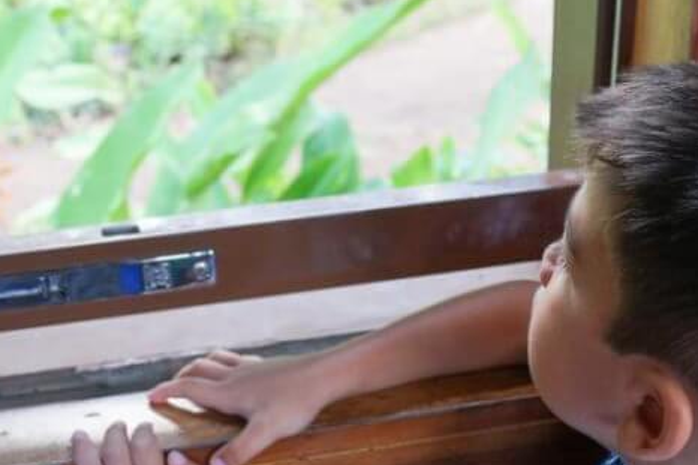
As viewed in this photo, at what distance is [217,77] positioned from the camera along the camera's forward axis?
3886mm

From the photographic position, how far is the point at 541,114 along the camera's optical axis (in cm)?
290

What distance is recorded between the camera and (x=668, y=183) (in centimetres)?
58

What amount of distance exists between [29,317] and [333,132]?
35.4 inches

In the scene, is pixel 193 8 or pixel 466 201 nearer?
pixel 466 201

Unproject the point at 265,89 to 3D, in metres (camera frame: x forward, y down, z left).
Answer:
(1.76, -0.21, 0.13)

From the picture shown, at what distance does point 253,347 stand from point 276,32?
10.7 ft

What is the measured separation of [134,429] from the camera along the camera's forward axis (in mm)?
749

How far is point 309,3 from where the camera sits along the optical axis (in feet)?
13.9

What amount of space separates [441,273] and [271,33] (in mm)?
3219

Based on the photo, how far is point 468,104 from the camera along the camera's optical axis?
13.7ft

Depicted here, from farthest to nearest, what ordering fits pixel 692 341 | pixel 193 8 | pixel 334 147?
pixel 193 8 → pixel 334 147 → pixel 692 341

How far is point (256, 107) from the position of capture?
175 centimetres

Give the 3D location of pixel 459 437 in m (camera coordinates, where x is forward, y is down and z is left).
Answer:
(0.82, 0.14, -0.08)

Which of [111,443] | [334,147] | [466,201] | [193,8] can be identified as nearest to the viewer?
[111,443]

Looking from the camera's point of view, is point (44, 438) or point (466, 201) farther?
point (466, 201)

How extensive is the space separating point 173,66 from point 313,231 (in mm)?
2996

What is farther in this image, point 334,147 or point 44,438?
point 334,147

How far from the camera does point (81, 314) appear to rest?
0.83m

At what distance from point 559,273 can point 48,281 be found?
1.17ft

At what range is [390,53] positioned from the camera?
4639 millimetres

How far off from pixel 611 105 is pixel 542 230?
0.93 ft

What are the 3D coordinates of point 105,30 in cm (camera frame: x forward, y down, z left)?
(368, -63, 77)
